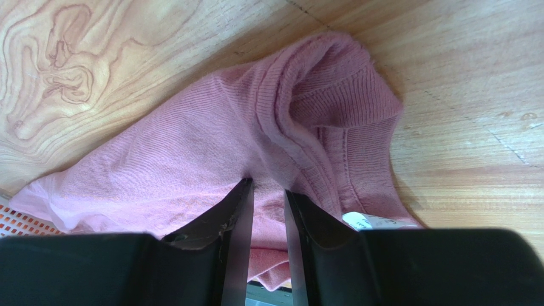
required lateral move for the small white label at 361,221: right
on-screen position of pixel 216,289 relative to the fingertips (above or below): below
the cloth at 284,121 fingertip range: 0.060 meters
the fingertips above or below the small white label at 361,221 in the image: above
